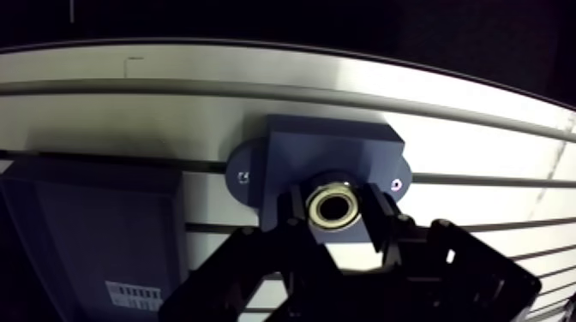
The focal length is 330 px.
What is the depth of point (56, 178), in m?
0.163
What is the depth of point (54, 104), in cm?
16.8
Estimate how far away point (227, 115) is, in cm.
18.2
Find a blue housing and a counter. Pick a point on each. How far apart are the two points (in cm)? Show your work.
Blue housing: pixel (330, 150), depth ≈ 16.9 cm
Counter: pixel (129, 107), depth ≈ 17.4 cm
Offset in the image plane ≈ 11.6 cm
Depth offset = 17.4 - 16.9 = 0.5 cm
Distance = √(offset in the image plane² + depth offset²) = √(11.6² + 0.5²) = 11.6 cm
